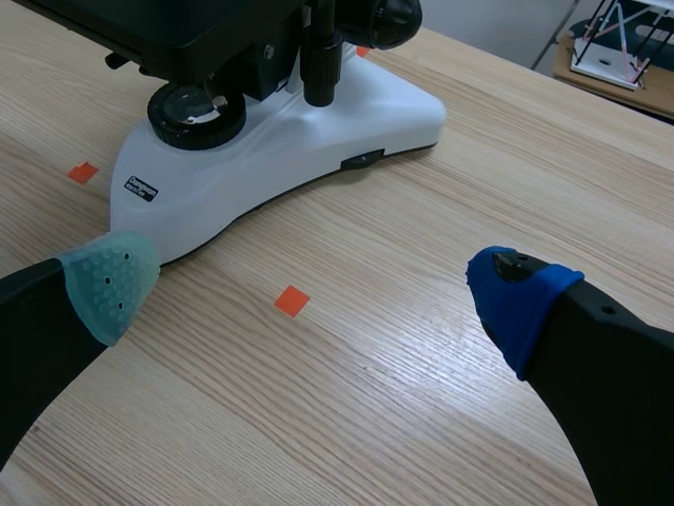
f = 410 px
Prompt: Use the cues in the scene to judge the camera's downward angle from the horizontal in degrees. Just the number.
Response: 59

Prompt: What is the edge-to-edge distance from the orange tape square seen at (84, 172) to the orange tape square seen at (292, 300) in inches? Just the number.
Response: 8

